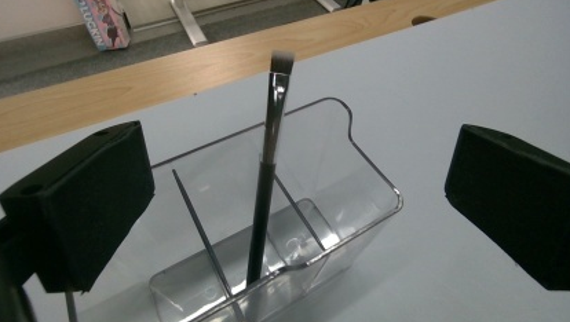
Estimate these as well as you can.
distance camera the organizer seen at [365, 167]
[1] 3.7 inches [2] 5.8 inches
2
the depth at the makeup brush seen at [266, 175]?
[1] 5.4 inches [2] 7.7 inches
1
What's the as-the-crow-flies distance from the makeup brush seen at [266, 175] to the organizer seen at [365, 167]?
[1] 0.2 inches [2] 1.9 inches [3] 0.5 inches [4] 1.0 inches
2
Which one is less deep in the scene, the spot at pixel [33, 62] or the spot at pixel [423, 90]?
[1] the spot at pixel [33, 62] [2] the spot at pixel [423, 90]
2
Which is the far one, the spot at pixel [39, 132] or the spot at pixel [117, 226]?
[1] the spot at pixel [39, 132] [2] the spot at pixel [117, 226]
1
